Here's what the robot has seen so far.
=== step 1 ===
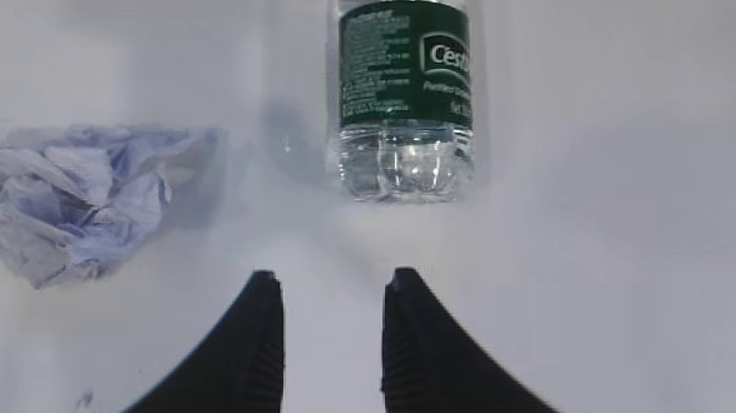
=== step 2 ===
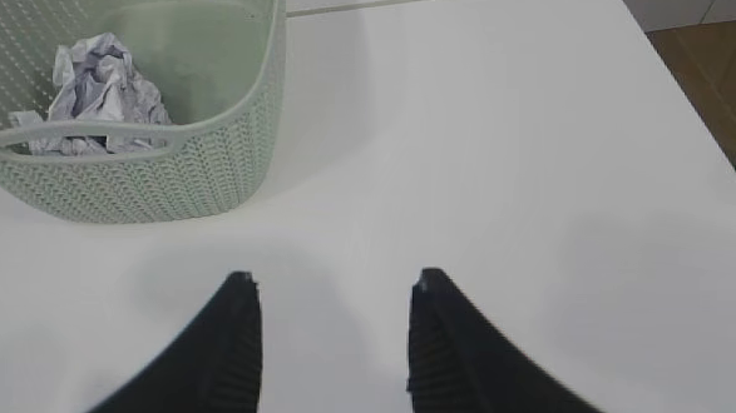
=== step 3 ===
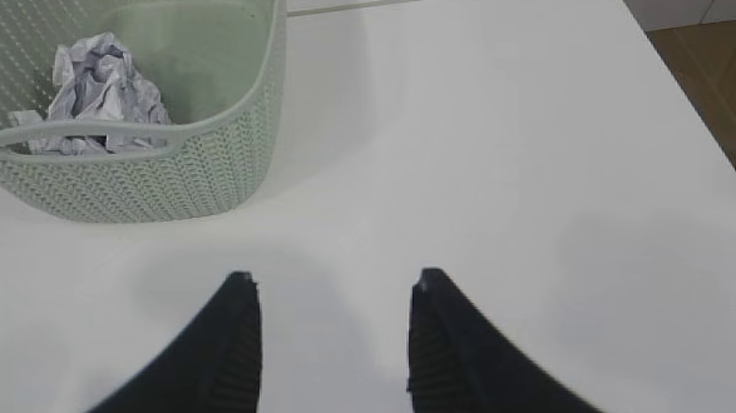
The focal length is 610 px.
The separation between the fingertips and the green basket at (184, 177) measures 0.17 m.
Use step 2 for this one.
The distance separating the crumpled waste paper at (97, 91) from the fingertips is 0.25 m.
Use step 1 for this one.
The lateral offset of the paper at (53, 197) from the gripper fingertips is 0.11 m left.
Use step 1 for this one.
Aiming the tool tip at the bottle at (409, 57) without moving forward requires 0.04 m right and 0.01 m up.
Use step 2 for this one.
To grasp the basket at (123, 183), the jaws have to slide left.
